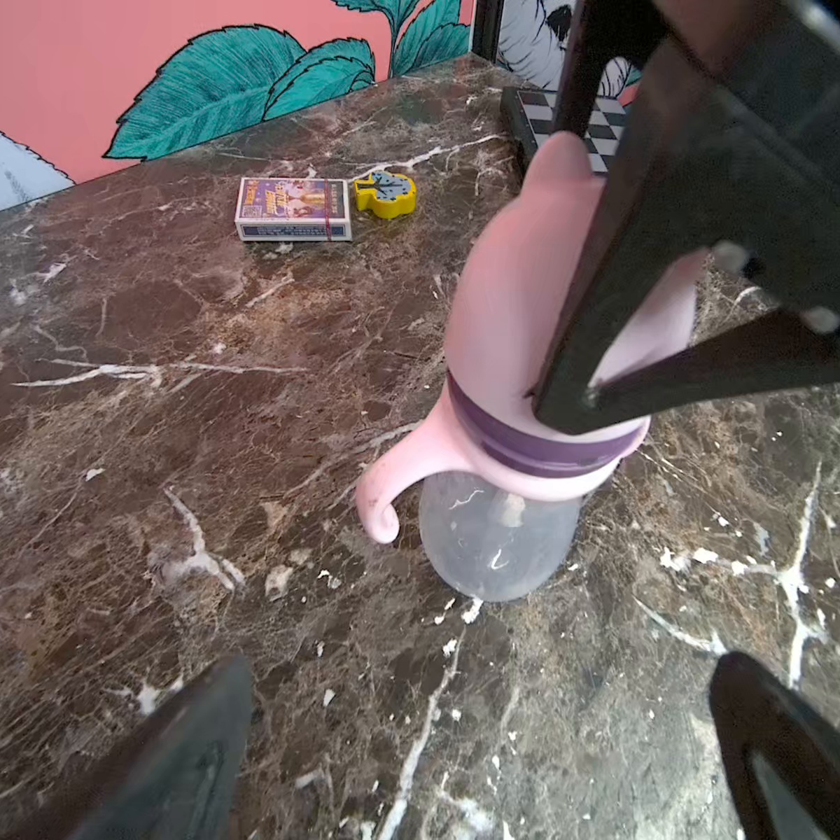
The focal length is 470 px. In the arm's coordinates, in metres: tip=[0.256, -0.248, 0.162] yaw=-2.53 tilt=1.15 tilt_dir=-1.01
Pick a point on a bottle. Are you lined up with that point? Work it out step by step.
Bottle: at (511, 477)
Going straight down, the gripper lands at: (434, 750)
Gap right in the image ≈ 0.014 m
Gap up in the image ≈ 0.057 m
Image right, in the arm's axes = (cos(yaw), sin(yaw)) = (cos(-2.53), sin(-2.53)) = (-0.819, -0.574)
Image up, in the arm's axes = (-sin(yaw), cos(yaw)) = (0.574, -0.819)
Move = gap right * image right + gap up * image up = 0.014 * (-0.819, -0.574) + 0.057 * (0.574, -0.819) = (0.021, -0.055) m
Target = tip + move = (0.256, -0.248) + (0.021, -0.055) = (0.277, -0.303) m
Length of the move = sqrt(0.021^2 + (-0.055)^2) = 0.059 m
Lined up (within 0.02 m)? 0.059 >= 0.02, so no
